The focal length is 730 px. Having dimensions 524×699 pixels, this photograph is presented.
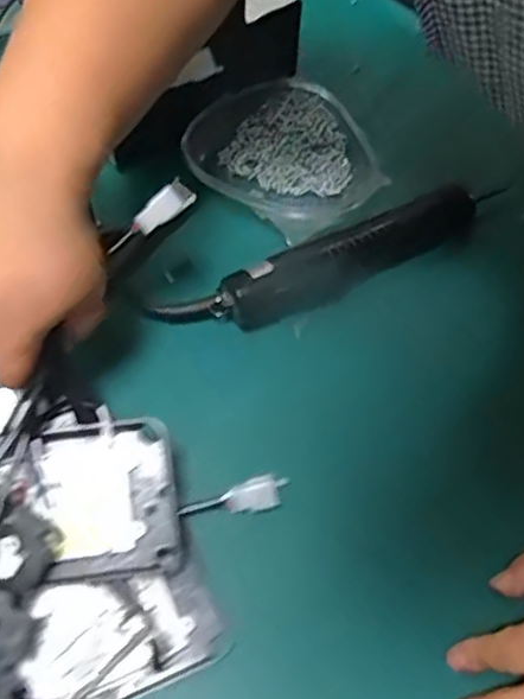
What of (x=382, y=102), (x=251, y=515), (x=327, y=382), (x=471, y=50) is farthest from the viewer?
(x=382, y=102)

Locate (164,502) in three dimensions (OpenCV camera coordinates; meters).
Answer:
(-0.058, 0.091, 0.431)

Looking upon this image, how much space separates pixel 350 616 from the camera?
442 mm

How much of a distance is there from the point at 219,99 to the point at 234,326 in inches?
7.81

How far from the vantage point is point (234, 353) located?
1.689 ft

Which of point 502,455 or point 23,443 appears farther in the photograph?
point 502,455

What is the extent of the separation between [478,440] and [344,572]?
125mm

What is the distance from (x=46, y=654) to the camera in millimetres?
408

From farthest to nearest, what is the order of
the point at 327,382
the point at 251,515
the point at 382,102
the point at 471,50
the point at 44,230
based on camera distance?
1. the point at 382,102
2. the point at 327,382
3. the point at 251,515
4. the point at 44,230
5. the point at 471,50

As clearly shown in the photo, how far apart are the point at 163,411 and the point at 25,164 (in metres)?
0.194

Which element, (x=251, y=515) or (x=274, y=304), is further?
(x=274, y=304)

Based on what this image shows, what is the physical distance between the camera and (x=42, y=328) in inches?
15.18

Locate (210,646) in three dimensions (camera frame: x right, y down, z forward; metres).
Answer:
(-0.030, 0.173, 0.423)

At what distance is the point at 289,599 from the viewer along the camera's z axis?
0.440 m

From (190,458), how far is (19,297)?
0.160m

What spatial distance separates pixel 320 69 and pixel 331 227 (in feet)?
0.650

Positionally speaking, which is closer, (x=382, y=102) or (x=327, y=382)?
(x=327, y=382)

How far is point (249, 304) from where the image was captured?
503mm

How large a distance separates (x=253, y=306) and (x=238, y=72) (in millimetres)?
213

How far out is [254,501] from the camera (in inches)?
17.96

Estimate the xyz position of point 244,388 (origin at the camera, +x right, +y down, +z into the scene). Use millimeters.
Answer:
(-12, 27, 500)

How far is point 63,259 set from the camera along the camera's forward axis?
1.230ft

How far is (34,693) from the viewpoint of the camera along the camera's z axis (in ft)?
1.305
